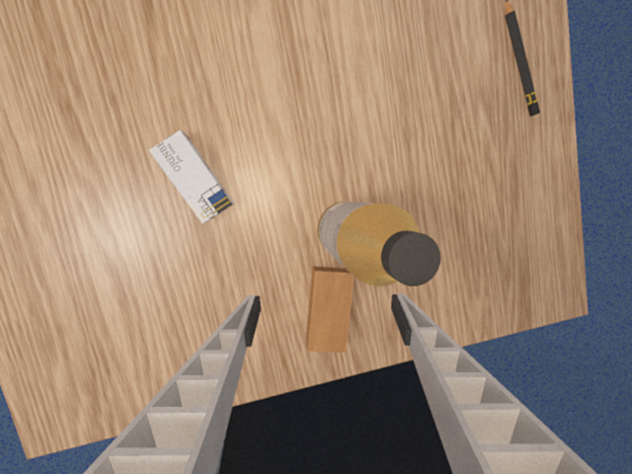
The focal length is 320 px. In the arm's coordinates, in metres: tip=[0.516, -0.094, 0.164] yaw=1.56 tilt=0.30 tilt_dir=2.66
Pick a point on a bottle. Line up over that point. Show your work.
Bottle: pixel (370, 245)
Where the gripper would land: (296, 245)
Gap right in the picture ≈ 0.035 m
Gap up in the picture ≈ 0.020 m
Picture right, in the arm's axes = (cos(yaw), sin(yaw)) = (cos(1.56), sin(1.56)) = (0.011, 1.000)
Picture up, in the arm's axes = (-sin(yaw), cos(yaw)) = (-1.000, 0.011)
Move = gap right × picture right + gap up × picture up = 0.035 × (0.011, 1.000) + 0.020 × (-1.000, 0.011) = (-0.020, 0.035) m
Goal = tip + move = (0.516, -0.094) + (-0.020, 0.035) = (0.496, -0.059) m
Distance to move = √((-0.020)² + 0.035²) = 0.040 m
Lined up before moving (within 0.02 m)? 0.040 ≥ 0.02, so no
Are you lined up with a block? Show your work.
Block: pixel (329, 309)
Where the gripper would land: (296, 245)
Gap right in the picture ≈ 0.031 m
Gap up in the picture ≈ -0.065 m
Picture right, in the arm's axes = (cos(yaw), sin(yaw)) = (cos(1.56), sin(1.56)) = (0.011, 1.000)
Picture up, in the arm's axes = (-sin(yaw), cos(yaw)) = (-1.000, 0.011)
Move = gap right × picture right + gap up × picture up = 0.031 × (0.011, 1.000) + (-0.065) × (-1.000, 0.011) = (0.065, 0.030) m
Goal = tip + move = (0.516, -0.094) + (0.065, 0.030) = (0.581, -0.064) m
Distance to move = √(0.065² + 0.030²) = 0.072 m
Lined up (within 0.02 m)? 0.072 ≥ 0.02, so no
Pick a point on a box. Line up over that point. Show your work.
Box: pixel (192, 176)
Where the gripper would land: (296, 245)
Gap right in the picture ≈ -0.097 m
Gap up in the picture ≈ 0.071 m
Picture right, in the arm's axes = (cos(yaw), sin(yaw)) = (cos(1.56), sin(1.56)) = (0.011, 1.000)
Picture up, in the arm's axes = (-sin(yaw), cos(yaw)) = (-1.000, 0.011)
Move = gap right × picture right + gap up × picture up = -0.097 × (0.011, 1.000) + 0.071 × (-1.000, 0.011) = (-0.072, -0.096) m
Goal = tip + move = (0.516, -0.094) + (-0.072, -0.096) = (0.444, -0.190) m
Distance to move = √((-0.072)² + (-0.096)²) = 0.120 m
Lined up before moving (within 0.02 m)? 0.120 ≥ 0.02, so no
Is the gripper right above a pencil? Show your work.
Pencil: pixel (521, 59)
Where the gripper would land: (296, 245)
Gap right in the picture ≈ 0.244 m
Gap up in the picture ≈ 0.192 m
Picture right, in the arm's axes = (cos(yaw), sin(yaw)) = (cos(1.56), sin(1.56)) = (0.011, 1.000)
Picture up, in the arm's axes = (-sin(yaw), cos(yaw)) = (-1.000, 0.011)
Move = gap right × picture right + gap up × picture up = 0.244 × (0.011, 1.000) + 0.192 × (-1.000, 0.011) = (-0.189, 0.246) m
Goal = tip + move = (0.516, -0.094) + (-0.189, 0.246) = (0.327, 0.152) m
Distance to move = √((-0.189)² + 0.246²) = 0.310 m
Lined up (within 0.02 m)? 0.310 ≥ 0.02, so no
